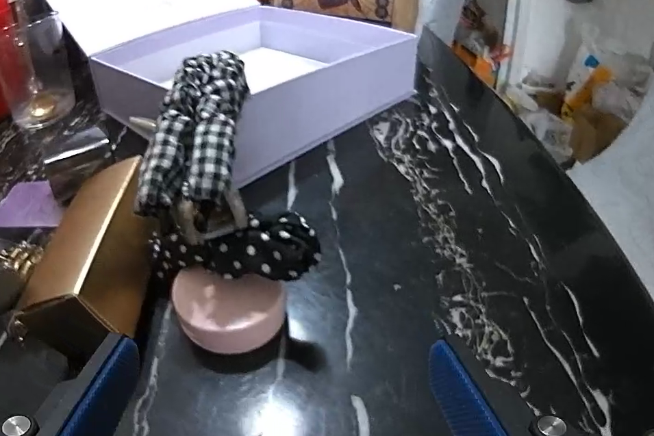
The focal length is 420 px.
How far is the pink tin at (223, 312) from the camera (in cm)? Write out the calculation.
Actual size ≈ 4.8 cm
Opposite edges: (172, 306), (285, 321)
Size in pixels = sqrt((285 - 172)^2 + (321 - 306)^2) = 114 px
Distance = focal length * actual size / size in pixels = 420 * 4.8 / 114 = 17.7 cm
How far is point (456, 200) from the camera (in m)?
0.249
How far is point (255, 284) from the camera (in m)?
0.177
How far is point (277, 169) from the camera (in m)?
0.285
